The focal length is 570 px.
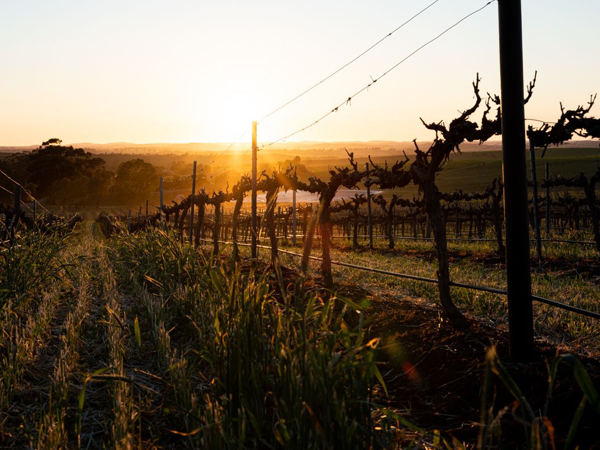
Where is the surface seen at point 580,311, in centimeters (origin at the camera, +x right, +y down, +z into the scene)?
(278, 86, 558)

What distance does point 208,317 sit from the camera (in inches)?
208

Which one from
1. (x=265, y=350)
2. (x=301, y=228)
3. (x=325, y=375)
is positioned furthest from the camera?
(x=301, y=228)

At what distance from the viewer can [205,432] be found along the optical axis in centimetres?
294

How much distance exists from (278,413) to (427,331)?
3459 mm

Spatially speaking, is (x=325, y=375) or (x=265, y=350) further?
(x=265, y=350)

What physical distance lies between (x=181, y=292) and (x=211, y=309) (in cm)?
293

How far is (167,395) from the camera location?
4.42 meters

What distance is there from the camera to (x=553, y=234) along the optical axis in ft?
66.6

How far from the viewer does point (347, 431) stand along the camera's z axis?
260 cm

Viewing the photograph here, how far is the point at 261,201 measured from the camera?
22.6 metres

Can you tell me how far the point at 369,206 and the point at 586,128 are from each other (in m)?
13.2

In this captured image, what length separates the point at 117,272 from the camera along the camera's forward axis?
1218cm

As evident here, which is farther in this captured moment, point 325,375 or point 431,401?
point 431,401

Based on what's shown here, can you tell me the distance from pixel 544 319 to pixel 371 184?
431 cm

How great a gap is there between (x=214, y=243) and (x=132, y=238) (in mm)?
4078

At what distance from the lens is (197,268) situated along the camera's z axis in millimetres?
7817

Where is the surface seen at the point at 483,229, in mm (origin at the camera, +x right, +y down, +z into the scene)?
(10731, 248, 33010)

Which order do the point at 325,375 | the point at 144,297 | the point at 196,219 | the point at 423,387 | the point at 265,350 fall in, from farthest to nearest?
the point at 196,219
the point at 144,297
the point at 423,387
the point at 265,350
the point at 325,375

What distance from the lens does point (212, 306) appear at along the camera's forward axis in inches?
195

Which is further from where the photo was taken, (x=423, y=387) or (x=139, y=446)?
(x=423, y=387)

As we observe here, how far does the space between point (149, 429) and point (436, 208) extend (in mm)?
4145

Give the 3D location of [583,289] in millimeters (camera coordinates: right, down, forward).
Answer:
(4491, 1030, 8915)
